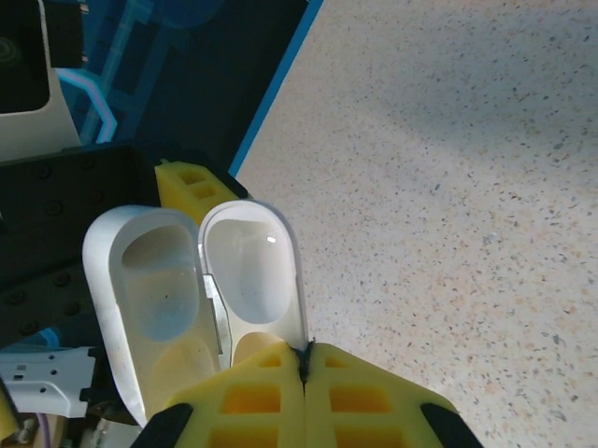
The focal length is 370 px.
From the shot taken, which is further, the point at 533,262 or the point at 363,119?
the point at 363,119

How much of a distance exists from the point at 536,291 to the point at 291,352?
193mm

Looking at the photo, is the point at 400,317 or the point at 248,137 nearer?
the point at 400,317

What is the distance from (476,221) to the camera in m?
0.258

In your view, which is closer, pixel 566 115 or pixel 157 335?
pixel 157 335

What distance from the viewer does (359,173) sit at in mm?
376

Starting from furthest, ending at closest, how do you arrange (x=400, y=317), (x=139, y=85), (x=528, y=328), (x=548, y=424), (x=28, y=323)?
(x=139, y=85), (x=400, y=317), (x=528, y=328), (x=548, y=424), (x=28, y=323)

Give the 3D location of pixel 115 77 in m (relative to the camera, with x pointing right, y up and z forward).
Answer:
(-0.290, 0.237, 0.569)

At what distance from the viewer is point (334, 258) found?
0.368 metres

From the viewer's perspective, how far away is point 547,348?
201 mm

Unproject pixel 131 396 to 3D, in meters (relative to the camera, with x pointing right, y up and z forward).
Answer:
(-0.047, -0.047, 0.101)

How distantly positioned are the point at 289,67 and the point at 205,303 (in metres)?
0.590

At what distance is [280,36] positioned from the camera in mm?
640

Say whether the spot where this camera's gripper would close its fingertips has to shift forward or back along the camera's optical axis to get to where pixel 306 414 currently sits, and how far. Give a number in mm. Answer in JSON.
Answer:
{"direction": "back", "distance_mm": 33}

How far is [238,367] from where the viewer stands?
76 millimetres

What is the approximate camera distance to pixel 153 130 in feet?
2.052

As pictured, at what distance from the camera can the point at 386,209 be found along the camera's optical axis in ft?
1.084

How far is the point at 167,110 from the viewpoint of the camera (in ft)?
2.037

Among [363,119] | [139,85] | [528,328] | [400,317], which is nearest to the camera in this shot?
[528,328]

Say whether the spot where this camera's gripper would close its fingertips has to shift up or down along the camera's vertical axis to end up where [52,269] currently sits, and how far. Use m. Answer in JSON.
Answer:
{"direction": "up", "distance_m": 0.019}

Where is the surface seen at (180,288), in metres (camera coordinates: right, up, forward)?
(-0.033, -0.017, 0.101)

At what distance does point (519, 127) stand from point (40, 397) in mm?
509

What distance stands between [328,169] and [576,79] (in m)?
0.241

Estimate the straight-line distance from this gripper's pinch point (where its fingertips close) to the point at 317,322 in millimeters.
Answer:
274

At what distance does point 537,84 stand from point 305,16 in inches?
19.20

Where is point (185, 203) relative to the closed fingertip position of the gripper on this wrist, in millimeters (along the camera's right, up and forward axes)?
(-43, 44, 39)

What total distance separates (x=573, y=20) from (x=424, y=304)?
0.716 feet
